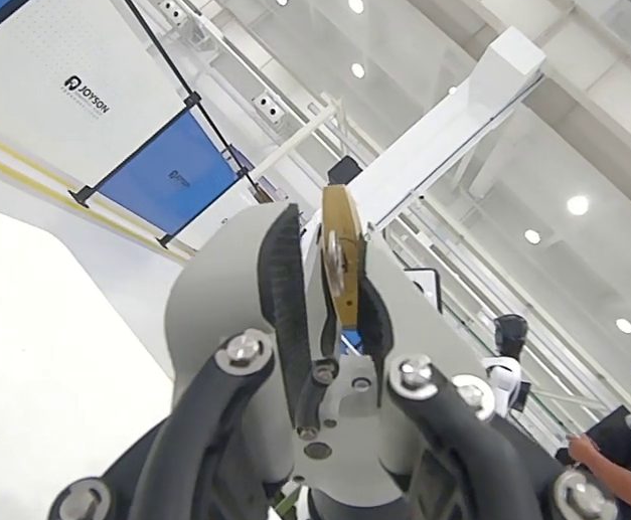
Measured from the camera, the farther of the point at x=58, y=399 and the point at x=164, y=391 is the point at x=164, y=391.
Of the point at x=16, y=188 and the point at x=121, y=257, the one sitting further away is the point at x=121, y=257.
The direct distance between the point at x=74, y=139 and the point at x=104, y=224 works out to 0.72 meters.
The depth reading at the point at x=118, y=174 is 3.62 meters.
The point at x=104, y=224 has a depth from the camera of 3.62 meters.
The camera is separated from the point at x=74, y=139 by 3.09 meters.
